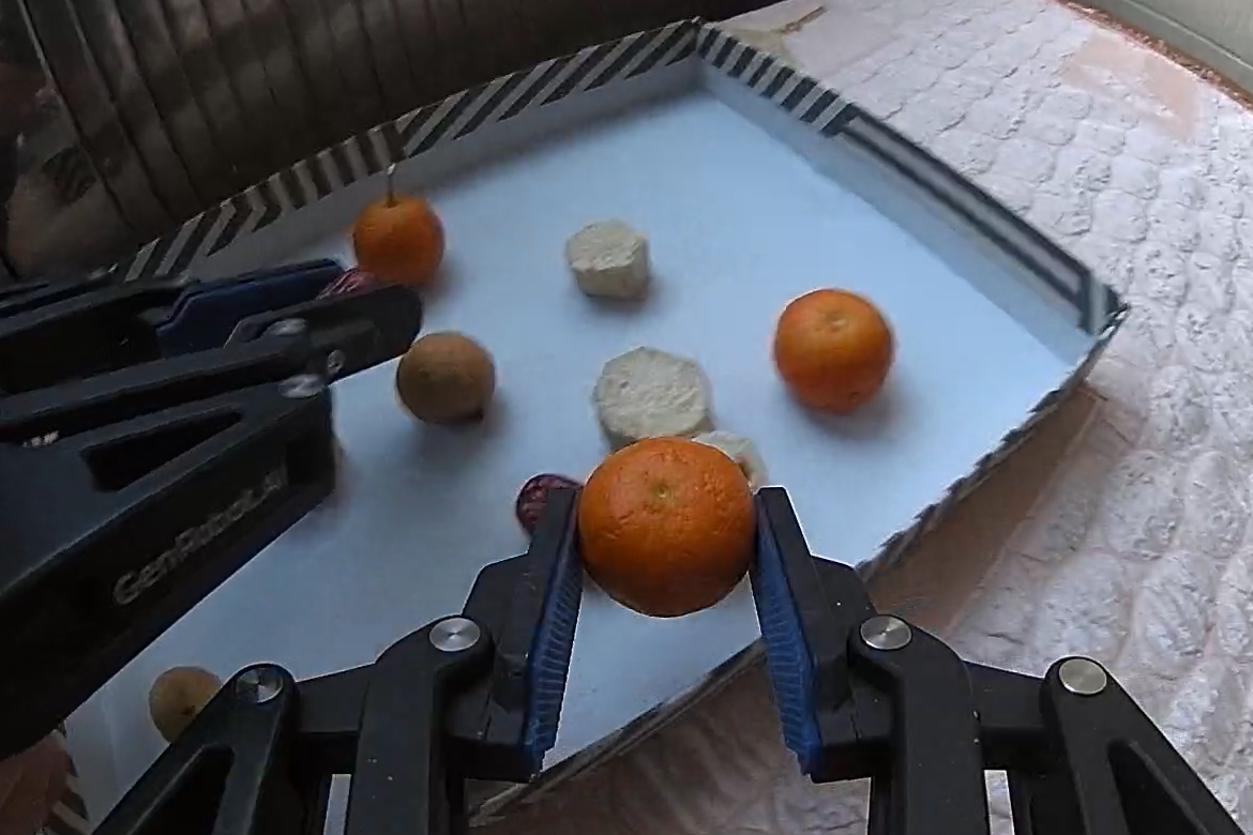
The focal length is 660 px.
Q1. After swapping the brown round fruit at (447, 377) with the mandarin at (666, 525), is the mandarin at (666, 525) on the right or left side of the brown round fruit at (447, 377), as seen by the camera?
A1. left

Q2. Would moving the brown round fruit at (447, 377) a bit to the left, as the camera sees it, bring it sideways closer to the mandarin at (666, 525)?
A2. no

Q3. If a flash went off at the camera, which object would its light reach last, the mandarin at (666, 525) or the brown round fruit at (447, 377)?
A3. the brown round fruit

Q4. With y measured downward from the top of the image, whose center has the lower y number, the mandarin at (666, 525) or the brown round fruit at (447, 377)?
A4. the brown round fruit

